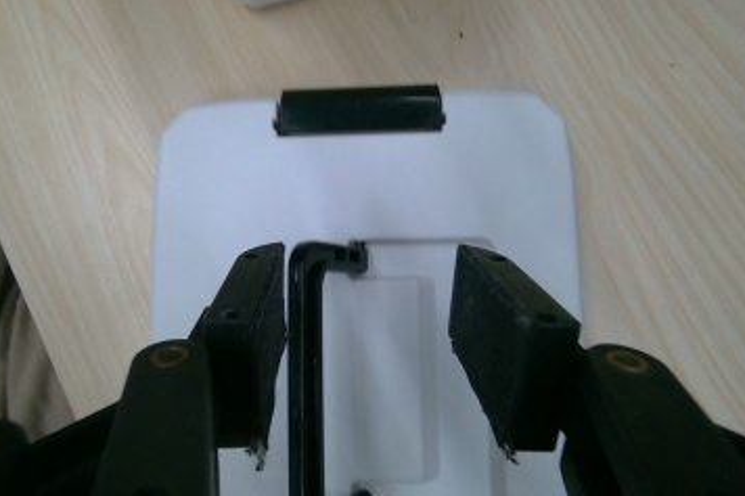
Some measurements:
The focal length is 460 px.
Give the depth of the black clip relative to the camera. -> 18.7 cm
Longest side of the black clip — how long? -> 6.8 cm
